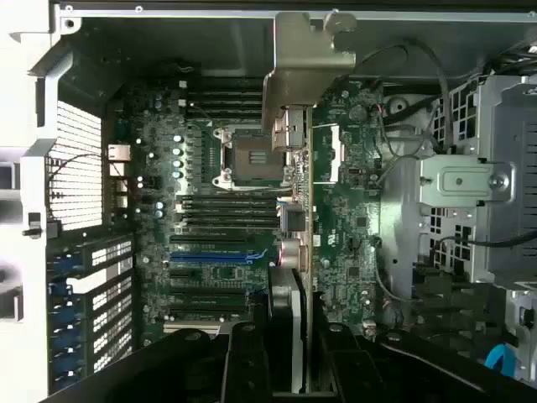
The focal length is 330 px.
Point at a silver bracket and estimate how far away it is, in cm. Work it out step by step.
Pixel: (454, 180)
Opposite edges: (419, 181), (512, 181)
Size in the image = 512 - 419 = 93 px
Actual size: about 8.7 cm
Depth = focal length * actual size / size in the image = 330 * 8.7 / 93 = 30.9 cm
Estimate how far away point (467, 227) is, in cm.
31.9
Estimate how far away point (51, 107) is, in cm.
24.7
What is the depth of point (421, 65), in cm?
33.3
